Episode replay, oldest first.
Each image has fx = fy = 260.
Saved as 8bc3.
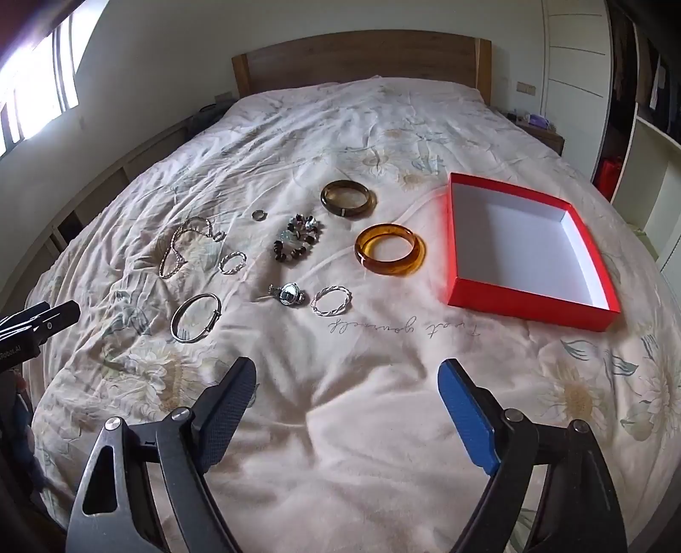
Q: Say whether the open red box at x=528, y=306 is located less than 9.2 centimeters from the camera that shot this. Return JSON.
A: {"estimate": false}
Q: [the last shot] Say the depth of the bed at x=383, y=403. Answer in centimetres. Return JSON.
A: {"estimate_cm": 17.8}
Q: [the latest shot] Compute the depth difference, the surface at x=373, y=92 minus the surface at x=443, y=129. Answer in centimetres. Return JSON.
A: {"estimate_cm": 44.1}
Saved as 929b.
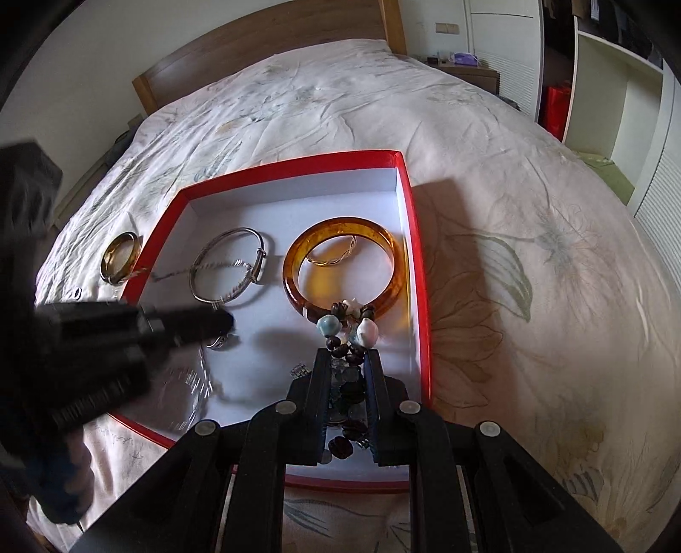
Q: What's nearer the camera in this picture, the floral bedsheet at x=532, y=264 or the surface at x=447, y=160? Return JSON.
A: {"estimate": "floral bedsheet at x=532, y=264"}
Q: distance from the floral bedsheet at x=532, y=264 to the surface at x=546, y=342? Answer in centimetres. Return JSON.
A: {"estimate_cm": 4.8}
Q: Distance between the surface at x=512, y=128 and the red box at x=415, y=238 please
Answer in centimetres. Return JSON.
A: {"estimate_cm": 22.4}
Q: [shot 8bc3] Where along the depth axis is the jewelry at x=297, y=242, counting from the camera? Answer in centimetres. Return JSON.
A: {"estimate_cm": 32.7}
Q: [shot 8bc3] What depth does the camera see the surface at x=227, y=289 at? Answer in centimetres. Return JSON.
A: {"estimate_cm": 28.0}
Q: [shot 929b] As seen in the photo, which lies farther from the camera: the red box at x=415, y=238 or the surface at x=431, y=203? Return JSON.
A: {"estimate": "surface at x=431, y=203"}
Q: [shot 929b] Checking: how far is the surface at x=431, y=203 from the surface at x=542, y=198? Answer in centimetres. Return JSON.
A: {"estimate_cm": 8.9}
